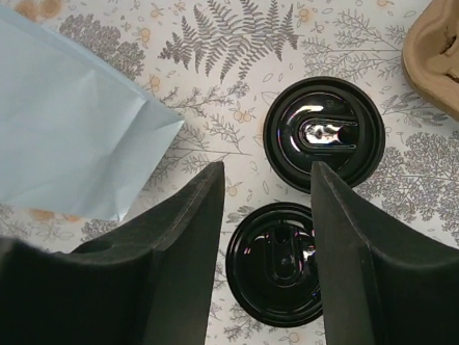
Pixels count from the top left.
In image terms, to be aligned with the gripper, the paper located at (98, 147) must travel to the right.
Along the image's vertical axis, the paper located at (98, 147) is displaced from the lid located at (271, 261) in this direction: up.
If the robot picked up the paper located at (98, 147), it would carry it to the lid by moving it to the right in the frame.
